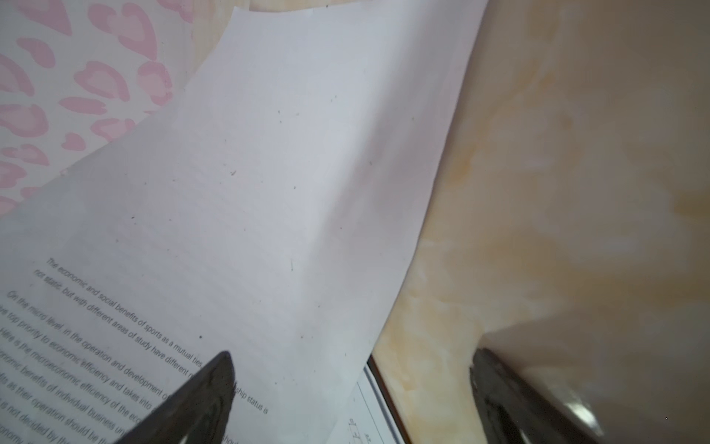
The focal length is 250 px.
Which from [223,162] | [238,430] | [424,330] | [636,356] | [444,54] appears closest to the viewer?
[636,356]

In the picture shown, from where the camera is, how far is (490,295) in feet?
0.289

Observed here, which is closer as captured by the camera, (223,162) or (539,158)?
(539,158)

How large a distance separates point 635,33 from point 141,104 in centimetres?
62.5

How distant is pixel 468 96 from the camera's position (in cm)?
8.4

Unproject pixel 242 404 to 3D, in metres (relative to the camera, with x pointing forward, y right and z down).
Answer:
(0.152, -0.067, 0.104)

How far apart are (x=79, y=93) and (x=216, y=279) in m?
0.483

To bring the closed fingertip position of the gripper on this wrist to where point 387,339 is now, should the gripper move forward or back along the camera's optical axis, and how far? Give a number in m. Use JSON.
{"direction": "forward", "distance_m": 0.039}

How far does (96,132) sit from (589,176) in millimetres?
675

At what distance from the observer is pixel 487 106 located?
8.0 centimetres

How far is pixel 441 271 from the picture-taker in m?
0.102

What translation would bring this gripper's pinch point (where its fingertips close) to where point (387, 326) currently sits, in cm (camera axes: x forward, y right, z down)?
(3.8, 1.9, 0.1)

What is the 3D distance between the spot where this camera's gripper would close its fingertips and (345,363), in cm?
7.2

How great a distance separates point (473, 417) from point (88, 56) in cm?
61.7

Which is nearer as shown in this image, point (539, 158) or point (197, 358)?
point (539, 158)

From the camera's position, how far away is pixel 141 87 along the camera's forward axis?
17.24 inches

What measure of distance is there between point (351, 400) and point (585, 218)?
6.51 inches

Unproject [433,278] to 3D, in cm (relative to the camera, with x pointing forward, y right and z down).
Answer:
(10.6, 3.4, 2.2)

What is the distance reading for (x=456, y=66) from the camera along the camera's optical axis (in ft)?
0.280

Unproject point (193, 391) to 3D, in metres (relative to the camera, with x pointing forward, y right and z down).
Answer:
(0.072, -0.047, 0.046)

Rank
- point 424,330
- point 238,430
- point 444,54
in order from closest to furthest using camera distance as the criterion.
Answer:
point 444,54 < point 424,330 < point 238,430

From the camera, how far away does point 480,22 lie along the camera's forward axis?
7.8cm

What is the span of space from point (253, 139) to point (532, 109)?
171mm

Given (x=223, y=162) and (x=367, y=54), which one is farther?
(x=223, y=162)

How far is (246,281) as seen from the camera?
170 mm

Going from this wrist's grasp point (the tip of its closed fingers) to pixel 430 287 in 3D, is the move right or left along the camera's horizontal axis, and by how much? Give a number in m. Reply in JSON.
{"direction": "right", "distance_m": 0.035}

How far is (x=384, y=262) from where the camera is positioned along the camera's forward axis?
0.420 feet
